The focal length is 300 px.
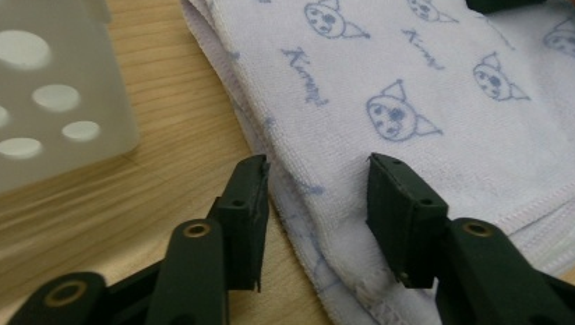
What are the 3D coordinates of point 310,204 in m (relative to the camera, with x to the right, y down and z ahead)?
(0.006, 0.012, 0.084)

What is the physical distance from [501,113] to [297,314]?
10.6cm

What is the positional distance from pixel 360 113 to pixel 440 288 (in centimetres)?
5.4

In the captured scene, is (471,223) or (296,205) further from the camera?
(296,205)

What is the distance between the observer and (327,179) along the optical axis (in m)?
0.09

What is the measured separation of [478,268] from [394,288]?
29 millimetres

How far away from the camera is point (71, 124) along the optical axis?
8.2 centimetres

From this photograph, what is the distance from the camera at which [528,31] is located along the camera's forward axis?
0.533 feet

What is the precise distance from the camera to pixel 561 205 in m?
0.10

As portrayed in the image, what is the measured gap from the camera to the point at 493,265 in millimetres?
56

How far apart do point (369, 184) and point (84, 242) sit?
0.09 metres

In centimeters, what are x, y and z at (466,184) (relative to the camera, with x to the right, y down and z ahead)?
(5.7, 0.7, 9.5)

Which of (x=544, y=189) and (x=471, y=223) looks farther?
(x=544, y=189)

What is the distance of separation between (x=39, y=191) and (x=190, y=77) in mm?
70

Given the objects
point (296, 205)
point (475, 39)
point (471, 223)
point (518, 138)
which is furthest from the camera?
point (475, 39)

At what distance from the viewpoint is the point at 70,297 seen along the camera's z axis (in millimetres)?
52

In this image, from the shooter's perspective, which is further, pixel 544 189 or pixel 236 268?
pixel 544 189

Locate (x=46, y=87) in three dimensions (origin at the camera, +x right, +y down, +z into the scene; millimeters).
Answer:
(-55, -17, 68)

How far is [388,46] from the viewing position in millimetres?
118

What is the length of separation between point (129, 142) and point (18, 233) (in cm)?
4.1

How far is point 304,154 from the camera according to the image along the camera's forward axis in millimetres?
88

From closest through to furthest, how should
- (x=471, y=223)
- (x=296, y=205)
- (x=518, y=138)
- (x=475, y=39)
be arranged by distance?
1. (x=471, y=223)
2. (x=296, y=205)
3. (x=518, y=138)
4. (x=475, y=39)

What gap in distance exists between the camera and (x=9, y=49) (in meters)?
0.06
